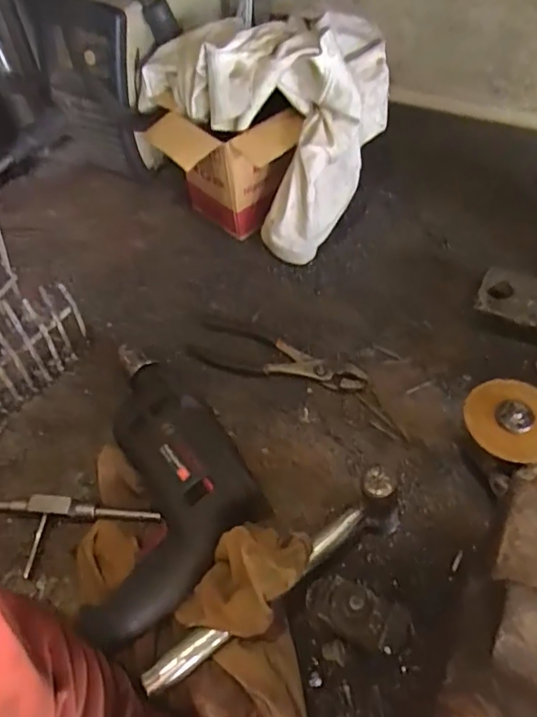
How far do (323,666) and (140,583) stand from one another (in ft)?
0.514

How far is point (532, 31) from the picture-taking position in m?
0.758

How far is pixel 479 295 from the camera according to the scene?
0.608m

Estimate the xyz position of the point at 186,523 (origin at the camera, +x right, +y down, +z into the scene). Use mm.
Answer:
(-64, 130, 432)

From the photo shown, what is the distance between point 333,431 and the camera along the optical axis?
561 millimetres

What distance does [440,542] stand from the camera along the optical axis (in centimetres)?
48.4

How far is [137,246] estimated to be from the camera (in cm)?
71.5

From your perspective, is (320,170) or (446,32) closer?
(320,170)

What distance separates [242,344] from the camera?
62.0cm

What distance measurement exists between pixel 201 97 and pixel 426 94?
0.450 metres

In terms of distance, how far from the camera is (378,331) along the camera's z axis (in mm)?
632

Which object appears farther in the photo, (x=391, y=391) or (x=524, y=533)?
(x=391, y=391)

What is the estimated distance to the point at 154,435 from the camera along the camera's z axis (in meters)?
0.481

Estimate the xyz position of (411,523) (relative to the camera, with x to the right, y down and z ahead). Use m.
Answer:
(0.130, 0.149, 0.501)

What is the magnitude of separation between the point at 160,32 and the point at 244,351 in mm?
388

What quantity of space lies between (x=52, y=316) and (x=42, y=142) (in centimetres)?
29.1

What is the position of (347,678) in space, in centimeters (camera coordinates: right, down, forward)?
(6.1, 24.6, 42.5)

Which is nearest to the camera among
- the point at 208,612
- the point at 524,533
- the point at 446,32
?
the point at 524,533

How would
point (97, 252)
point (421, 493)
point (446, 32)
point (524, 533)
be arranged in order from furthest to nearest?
1. point (446, 32)
2. point (97, 252)
3. point (421, 493)
4. point (524, 533)

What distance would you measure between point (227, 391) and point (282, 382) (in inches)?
2.34

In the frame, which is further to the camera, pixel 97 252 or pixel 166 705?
pixel 97 252

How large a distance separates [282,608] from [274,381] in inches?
9.03

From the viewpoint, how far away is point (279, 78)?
1.813 feet
